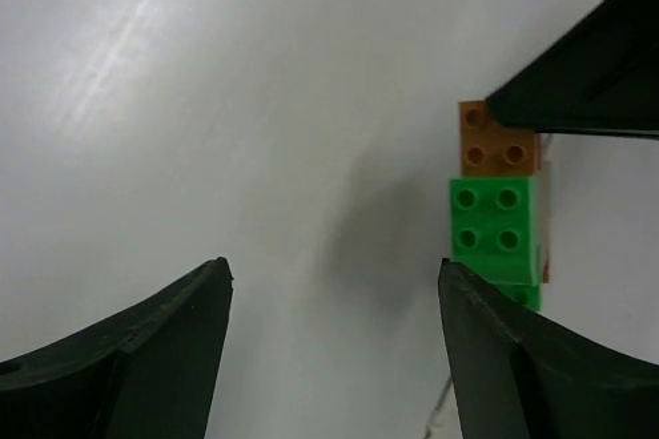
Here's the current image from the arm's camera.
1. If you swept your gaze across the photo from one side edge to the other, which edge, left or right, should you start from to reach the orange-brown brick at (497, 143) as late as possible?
Left.
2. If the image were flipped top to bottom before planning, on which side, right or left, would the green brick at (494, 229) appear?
Right.
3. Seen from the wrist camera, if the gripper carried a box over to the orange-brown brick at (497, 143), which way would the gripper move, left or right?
Right.
